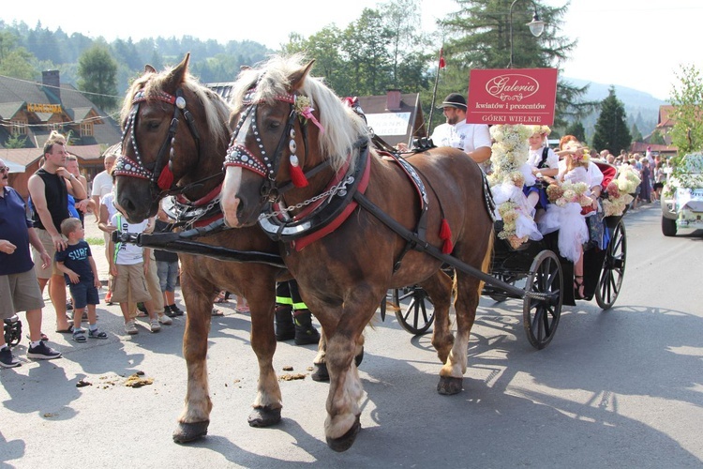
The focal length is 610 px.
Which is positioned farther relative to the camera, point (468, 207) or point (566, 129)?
point (566, 129)

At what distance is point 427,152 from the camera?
5035 mm

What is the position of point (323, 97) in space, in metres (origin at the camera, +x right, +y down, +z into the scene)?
(-0.16, -0.78, 3.47)

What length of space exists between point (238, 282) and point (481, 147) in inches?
125

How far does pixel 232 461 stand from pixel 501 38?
35.7 m

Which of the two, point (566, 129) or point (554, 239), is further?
point (566, 129)

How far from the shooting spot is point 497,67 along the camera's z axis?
33969 mm

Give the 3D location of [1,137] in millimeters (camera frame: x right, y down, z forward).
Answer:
(-26637, -7381, 46656)

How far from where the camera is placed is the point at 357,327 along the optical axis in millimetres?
3410

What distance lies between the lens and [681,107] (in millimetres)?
16781

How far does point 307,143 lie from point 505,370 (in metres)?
2.96

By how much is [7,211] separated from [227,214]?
3.49 m

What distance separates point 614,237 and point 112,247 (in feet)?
19.6

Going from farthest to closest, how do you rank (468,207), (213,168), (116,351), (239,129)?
(116,351)
(468,207)
(213,168)
(239,129)

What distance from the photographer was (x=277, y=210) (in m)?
3.58

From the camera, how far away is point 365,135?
151 inches

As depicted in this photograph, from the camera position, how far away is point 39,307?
18.5ft

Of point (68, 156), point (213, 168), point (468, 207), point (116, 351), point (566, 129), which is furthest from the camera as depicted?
point (566, 129)

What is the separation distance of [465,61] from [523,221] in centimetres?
3208

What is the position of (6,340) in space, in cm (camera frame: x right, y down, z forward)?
(-330, 101, 586)

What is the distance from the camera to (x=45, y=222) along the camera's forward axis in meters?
6.30

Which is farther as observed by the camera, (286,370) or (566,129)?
(566,129)

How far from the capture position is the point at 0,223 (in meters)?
5.38
